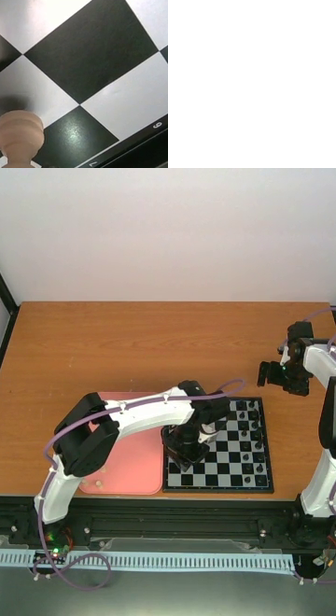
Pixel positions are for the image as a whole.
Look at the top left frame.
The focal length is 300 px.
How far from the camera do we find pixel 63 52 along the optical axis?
91mm

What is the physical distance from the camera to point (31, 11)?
0.078m

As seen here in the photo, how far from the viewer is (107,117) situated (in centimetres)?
11.8

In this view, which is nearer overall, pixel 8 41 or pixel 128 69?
pixel 8 41

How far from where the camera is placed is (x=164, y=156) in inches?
7.50

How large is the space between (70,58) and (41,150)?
4.5 cm

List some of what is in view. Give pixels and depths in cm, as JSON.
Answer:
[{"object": "small cream pawn", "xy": [19, 140], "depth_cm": 9.4}, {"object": "board", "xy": [84, 44], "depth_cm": 9.1}]

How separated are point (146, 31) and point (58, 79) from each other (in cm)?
3.0

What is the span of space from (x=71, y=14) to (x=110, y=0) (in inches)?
0.44

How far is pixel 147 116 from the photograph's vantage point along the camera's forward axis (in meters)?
0.125

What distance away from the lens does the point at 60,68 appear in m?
0.095

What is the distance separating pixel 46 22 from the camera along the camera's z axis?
0.269 ft

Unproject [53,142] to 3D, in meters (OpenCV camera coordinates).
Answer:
(-0.012, 0.023, 0.118)

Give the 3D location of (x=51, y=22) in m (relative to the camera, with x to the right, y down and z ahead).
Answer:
(-0.009, -0.017, 0.083)

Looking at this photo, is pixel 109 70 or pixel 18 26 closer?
pixel 18 26

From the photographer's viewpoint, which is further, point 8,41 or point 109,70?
point 109,70

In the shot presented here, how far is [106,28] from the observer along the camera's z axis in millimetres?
90
